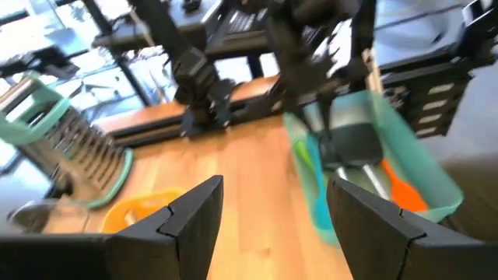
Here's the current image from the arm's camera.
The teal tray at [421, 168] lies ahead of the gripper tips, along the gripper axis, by 0.246 meters.
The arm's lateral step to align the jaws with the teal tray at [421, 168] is 0.246 meters right.
